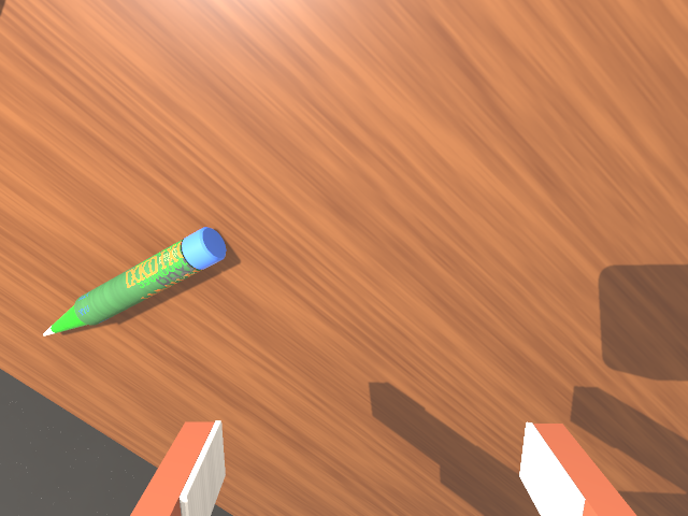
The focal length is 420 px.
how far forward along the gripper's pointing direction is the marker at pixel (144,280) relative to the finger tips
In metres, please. 0.092m
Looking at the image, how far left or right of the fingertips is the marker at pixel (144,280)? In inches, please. Left 4.4in
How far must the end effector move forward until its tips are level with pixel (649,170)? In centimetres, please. 6.7cm
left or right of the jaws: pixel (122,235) Left
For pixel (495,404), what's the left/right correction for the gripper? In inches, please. Right 3.1in
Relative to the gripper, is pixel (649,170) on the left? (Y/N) N
